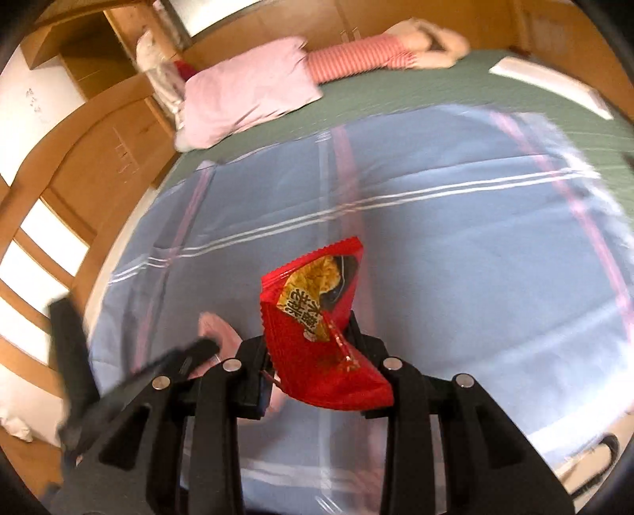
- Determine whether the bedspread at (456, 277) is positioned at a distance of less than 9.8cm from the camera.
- No
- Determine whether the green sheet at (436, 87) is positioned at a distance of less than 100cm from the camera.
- Yes
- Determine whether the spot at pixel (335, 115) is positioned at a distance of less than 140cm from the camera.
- Yes
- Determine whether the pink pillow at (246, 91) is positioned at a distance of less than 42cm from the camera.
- No
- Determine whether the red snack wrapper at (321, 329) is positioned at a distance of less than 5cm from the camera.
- No
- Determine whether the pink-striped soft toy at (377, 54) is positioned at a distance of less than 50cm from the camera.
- No
